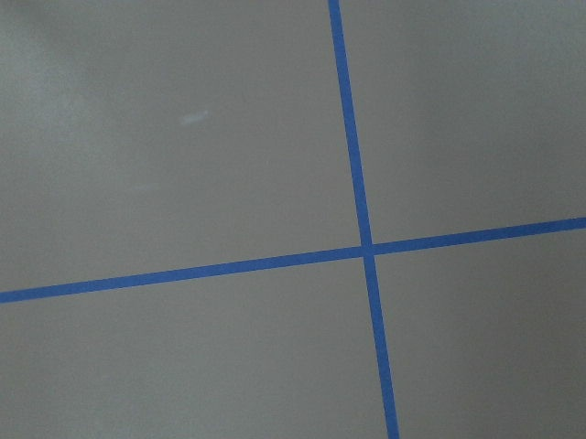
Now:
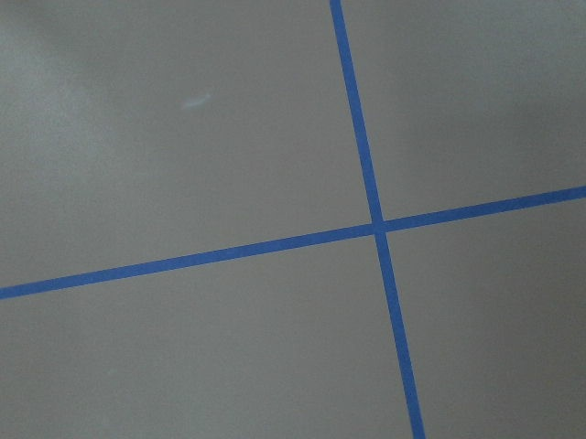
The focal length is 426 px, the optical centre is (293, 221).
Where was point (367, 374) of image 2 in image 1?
[349, 390]
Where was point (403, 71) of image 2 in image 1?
[399, 97]
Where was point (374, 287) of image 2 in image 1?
[360, 308]
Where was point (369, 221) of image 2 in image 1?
[358, 244]
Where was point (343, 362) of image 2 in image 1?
[327, 378]
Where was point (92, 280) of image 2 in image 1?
[88, 289]
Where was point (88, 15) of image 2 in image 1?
[89, 24]
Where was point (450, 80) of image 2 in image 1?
[445, 108]
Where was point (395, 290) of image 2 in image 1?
[380, 311]
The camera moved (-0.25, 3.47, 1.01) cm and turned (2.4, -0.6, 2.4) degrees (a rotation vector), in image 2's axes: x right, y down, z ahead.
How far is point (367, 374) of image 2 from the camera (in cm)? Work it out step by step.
Same point in image 1: (349, 390)
Lens distortion: small
With the camera's turn undone = (349, 390) rotated by (-2.4, 0.6, -2.4) degrees = (362, 409)
Shift in y = 409 - 374 = 35 px
Pixels from centre = 409 - 221 = 188 px
Depth = (focal length · move down - pixels from centre · move ahead) / shift = (426 · 3.47 - 188 · 1.01) / 35 = (1478.22 - 189.88) / 35 = 1288.34 / 35 = 36.8 cm
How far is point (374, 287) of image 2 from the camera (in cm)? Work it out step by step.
Same point in image 1: (360, 308)
Lens distortion: small
With the camera's turn undone = (360, 308) rotated by (-2.4, 0.6, -2.4) degrees = (369, 324)
Shift in y = 324 - 287 = 37 px
Pixels from centre = 324 - 221 = 103 px
Depth = (focal length · move down - pixels from centre · move ahead) / shift = (426 · 3.47 - 103 · 1.01) / 37 = (1478.22 - 104.03) / 37 = 1374.19 / 37 = 37.1 cm
